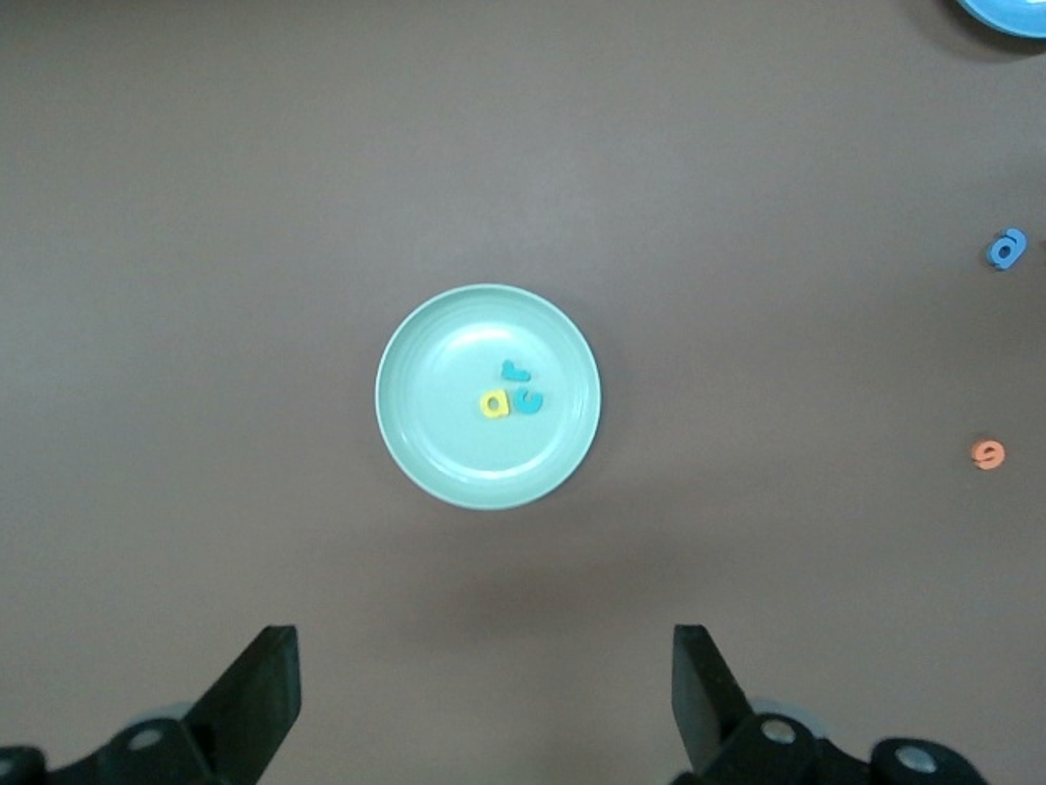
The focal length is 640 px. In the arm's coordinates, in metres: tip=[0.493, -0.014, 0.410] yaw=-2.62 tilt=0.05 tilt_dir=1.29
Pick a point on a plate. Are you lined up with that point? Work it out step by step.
Plate: at (487, 376)
Going straight down, the gripper lands at: (533, 412)
Offset right in the picture ≈ -0.040 m
Offset up in the picture ≈ 0.033 m
Picture right, in the arm's axes = (cos(yaw), sin(yaw)) = (cos(-2.62), sin(-2.62)) = (-0.867, -0.498)
Picture up, in the arm's axes = (-sin(yaw), cos(yaw)) = (0.498, -0.867)
Move = offset right × picture right + offset up × picture up = -0.040 × (-0.867, -0.498) + 0.033 × (0.498, -0.867) = (0.051, -0.009) m
Goal = tip + move = (0.493, -0.014) + (0.051, -0.009) = (0.544, -0.023) m
Distance to move = √(0.051² + (-0.009)²) = 0.052 m
Lined up (within 0.02 m)? 0.052 ≥ 0.02, so no
